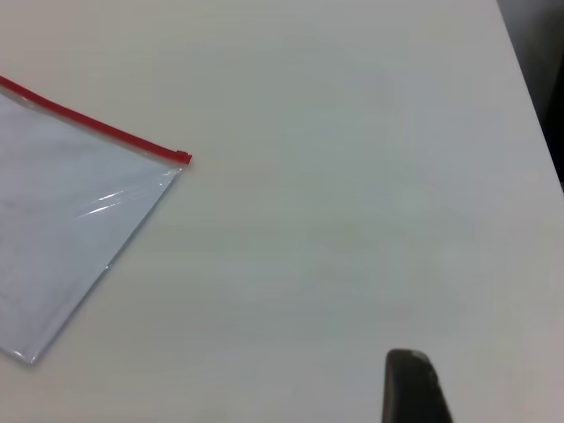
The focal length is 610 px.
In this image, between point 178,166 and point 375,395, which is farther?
point 178,166

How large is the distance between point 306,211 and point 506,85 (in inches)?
10.13

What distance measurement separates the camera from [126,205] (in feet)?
1.854

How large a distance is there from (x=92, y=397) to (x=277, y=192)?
237mm

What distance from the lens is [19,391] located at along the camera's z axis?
47.5 cm

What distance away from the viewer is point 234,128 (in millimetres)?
615

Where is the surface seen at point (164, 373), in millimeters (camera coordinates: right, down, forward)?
(-93, 128, 480)

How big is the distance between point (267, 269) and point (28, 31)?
1.347ft

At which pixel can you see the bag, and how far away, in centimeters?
[40,231], 55.1 centimeters

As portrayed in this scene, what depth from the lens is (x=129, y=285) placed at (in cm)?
52.2

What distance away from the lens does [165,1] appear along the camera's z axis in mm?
723

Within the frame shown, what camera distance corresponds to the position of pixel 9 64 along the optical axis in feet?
2.194

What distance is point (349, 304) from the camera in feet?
1.665

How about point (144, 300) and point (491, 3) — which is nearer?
point (144, 300)

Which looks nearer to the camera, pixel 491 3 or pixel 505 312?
pixel 505 312

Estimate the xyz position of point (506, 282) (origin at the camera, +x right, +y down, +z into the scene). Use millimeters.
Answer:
(187, 60, 515)

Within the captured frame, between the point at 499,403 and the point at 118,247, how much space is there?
33.7 cm

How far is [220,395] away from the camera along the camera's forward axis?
0.469 m
